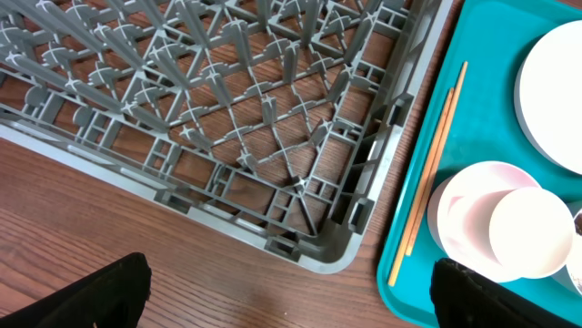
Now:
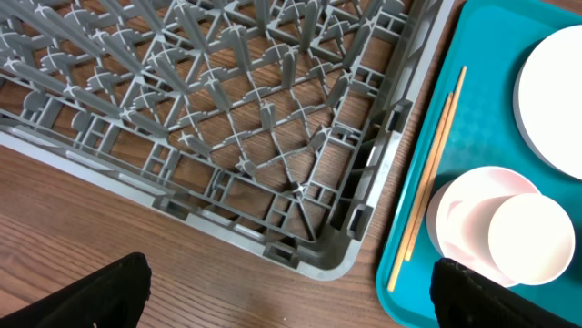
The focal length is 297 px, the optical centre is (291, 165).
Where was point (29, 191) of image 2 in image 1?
[31, 186]
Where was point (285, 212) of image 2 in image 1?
[287, 207]
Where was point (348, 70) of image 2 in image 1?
[349, 65]
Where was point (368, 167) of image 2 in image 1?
[369, 161]
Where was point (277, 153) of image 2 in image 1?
[278, 148]
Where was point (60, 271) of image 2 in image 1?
[62, 266]
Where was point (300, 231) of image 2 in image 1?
[301, 226]
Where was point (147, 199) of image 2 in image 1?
[149, 192]
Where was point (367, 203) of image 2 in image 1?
[368, 197]
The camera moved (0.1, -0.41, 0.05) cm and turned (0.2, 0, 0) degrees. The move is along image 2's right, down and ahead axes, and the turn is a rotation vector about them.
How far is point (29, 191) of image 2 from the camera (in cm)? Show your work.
In image 1: (31, 186)
Lens distortion: small
Corrected for the turn = (31, 186) rotated by (-0.2, 0, 0) degrees = (31, 187)
Shift in y = 187 − 191 = -4 px, too small to triangulate
Depth ≈ 32.4 cm
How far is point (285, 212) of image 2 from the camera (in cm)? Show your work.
In image 1: (287, 207)
Lens distortion: small
Corrected for the turn = (287, 207) rotated by (-0.2, 0, 0) degrees = (287, 208)
Shift in y = 208 − 212 = -4 px, too small to triangulate
Depth ≈ 32.2 cm
